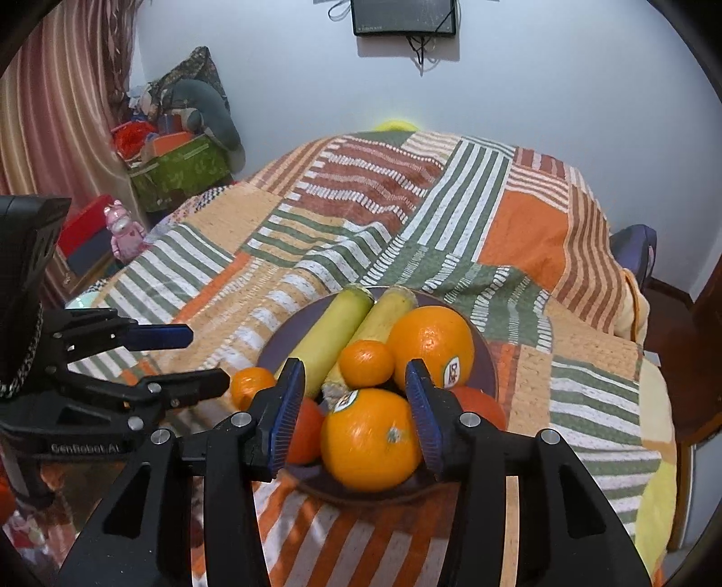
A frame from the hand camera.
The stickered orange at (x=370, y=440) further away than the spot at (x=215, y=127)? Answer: No
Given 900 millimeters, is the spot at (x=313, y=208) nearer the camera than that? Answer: Yes
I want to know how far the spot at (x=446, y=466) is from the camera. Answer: 61 millimeters
